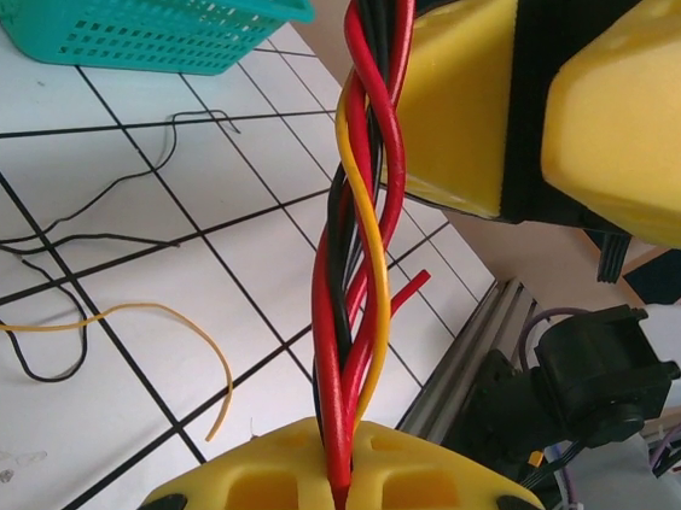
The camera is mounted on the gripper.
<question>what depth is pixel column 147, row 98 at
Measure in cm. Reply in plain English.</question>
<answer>It's roughly 38.5 centimetres from the lens.</answer>
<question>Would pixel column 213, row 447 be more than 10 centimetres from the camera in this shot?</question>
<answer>Yes.</answer>
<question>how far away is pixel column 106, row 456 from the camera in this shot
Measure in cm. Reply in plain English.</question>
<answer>Pixel column 106, row 456 sits about 21.6 centimetres away.</answer>
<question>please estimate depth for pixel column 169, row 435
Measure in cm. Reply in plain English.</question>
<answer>The depth is 24.1 centimetres.</answer>
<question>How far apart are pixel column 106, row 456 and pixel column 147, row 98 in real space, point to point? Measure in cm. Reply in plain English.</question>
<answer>About 28.3 centimetres apart.</answer>
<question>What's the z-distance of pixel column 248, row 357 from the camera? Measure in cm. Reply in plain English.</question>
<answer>I'd say 30.2 centimetres.</answer>
